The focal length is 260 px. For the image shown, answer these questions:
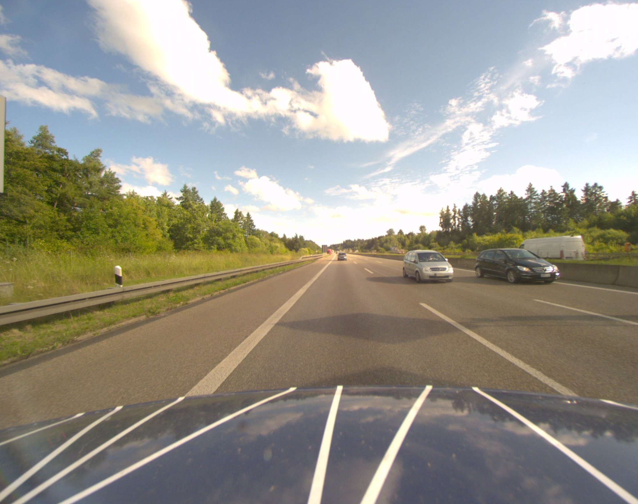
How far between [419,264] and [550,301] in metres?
6.49

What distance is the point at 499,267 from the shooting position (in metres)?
12.1

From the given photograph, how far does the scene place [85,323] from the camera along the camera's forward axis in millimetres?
6271

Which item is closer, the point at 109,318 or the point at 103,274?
the point at 109,318

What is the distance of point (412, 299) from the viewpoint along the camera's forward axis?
28.9 feet

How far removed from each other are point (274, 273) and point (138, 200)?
6280cm

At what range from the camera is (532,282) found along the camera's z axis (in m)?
11.7

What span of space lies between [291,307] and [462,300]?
5.51m

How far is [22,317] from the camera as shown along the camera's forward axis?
498 cm

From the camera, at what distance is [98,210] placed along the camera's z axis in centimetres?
4209

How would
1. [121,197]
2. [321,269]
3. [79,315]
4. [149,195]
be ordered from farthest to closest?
[149,195] → [121,197] → [321,269] → [79,315]

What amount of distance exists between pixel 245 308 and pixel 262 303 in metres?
0.86

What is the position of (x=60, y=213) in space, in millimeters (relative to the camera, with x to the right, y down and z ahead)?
(-42155, -6281, 47477)

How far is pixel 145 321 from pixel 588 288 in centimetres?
1514

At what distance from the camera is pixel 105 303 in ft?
22.0

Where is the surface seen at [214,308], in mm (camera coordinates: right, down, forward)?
(-3182, 1776, 8494)

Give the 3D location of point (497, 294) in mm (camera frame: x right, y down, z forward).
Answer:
(6509, 1559, 9024)

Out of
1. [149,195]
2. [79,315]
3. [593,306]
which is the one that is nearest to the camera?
[79,315]

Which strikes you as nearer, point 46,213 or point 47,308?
point 47,308

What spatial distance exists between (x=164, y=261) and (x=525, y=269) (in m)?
19.9

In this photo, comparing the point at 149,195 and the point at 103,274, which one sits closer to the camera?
the point at 103,274

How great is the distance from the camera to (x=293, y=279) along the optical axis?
16.7 metres

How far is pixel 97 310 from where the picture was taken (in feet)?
21.0
